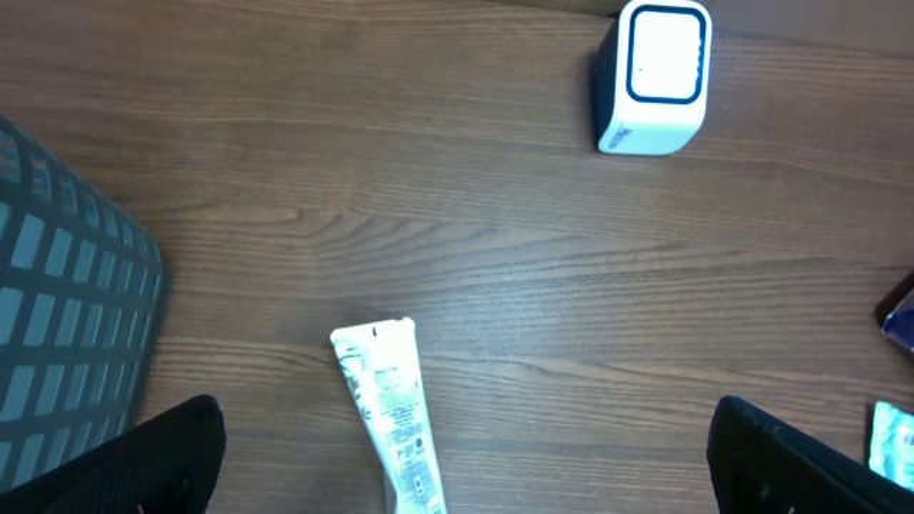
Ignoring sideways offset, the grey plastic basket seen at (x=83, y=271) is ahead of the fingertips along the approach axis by 16.5 cm.
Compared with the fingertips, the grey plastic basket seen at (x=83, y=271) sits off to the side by 21.8 cm to the left.
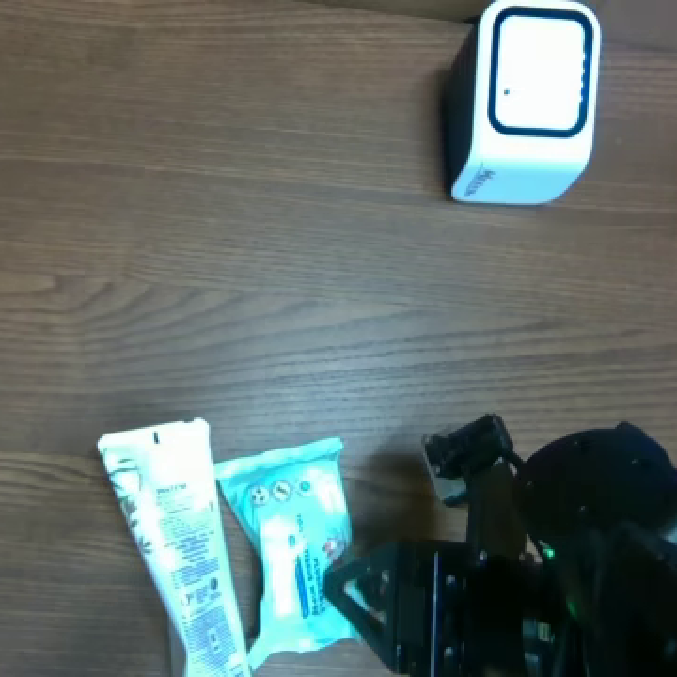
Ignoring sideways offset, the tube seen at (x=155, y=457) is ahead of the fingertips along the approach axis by 24.0 cm.
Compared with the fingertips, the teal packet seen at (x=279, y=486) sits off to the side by 0.7 cm to the right.
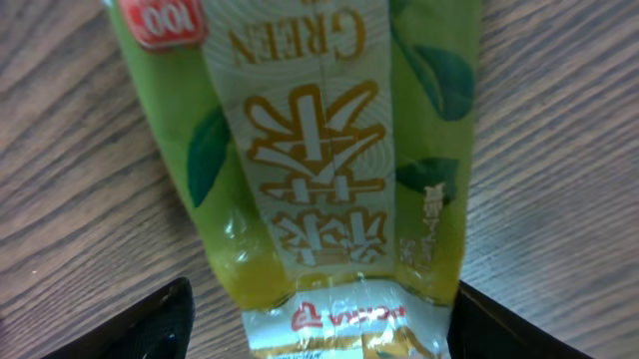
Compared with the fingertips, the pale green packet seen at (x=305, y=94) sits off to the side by 0.2 cm to the left.
